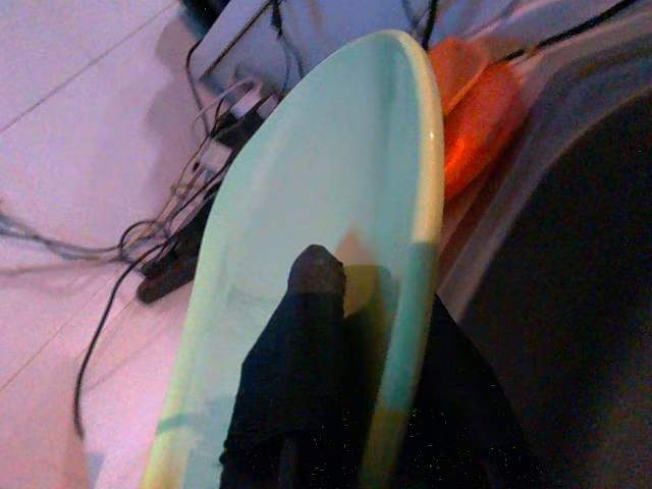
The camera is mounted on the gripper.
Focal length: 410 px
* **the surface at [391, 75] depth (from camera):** 4.4in
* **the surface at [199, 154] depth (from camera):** 26.9in
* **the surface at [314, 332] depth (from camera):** 2.6in
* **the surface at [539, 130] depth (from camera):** 11.7in
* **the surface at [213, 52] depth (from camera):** 28.6in
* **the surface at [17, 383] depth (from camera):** 24.9in
